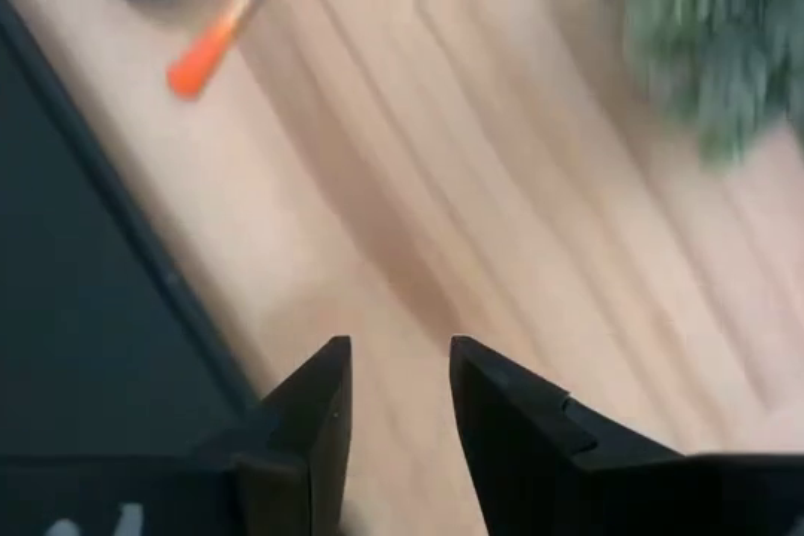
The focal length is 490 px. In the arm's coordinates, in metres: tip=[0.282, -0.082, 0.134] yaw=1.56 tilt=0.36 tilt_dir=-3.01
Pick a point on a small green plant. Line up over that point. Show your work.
Small green plant: at (733, 60)
Going straight down, the gripper lands at: (397, 308)
Offset right in the picture: about 0.159 m
Offset up in the picture: about 0.119 m
Picture right, in the arm's axes = (cos(yaw), sin(yaw)) = (cos(1.56), sin(1.56)) = (0.011, 1.000)
Picture up, in the arm's axes = (-sin(yaw), cos(yaw)) = (-1.000, 0.011)
Move = offset right * picture right + offset up * picture up = 0.159 * (0.011, 1.000) + 0.119 * (-1.000, 0.011) = (-0.117, 0.160) m
New position = tip + move = (0.282, -0.082) + (-0.117, 0.160) = (0.165, 0.078) m
Distance to move = sqrt((-0.117)^2 + 0.160^2) = 0.198 m
Lined up to begin with (within 0.02 m)? 0.198 >= 0.02, so no
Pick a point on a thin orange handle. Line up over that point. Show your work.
Thin orange handle: at (191, 72)
Going straight down, the gripper lands at: (397, 308)
Offset right in the picture: about -0.104 m
Offset up in the picture: about 0.121 m
Picture right, in the arm's axes = (cos(yaw), sin(yaw)) = (cos(1.56), sin(1.56)) = (0.011, 1.000)
Picture up, in the arm's axes = (-sin(yaw), cos(yaw)) = (-1.000, 0.011)
Move = offset right * picture right + offset up * picture up = -0.104 * (0.011, 1.000) + 0.121 * (-1.000, 0.011) = (-0.122, -0.103) m
New position = tip + move = (0.282, -0.082) + (-0.122, -0.103) = (0.160, -0.185) m
Distance to move = sqrt((-0.122)^2 + (-0.103)^2) = 0.160 m
Lined up to begin with (within 0.02 m)? 0.160 >= 0.02, so no
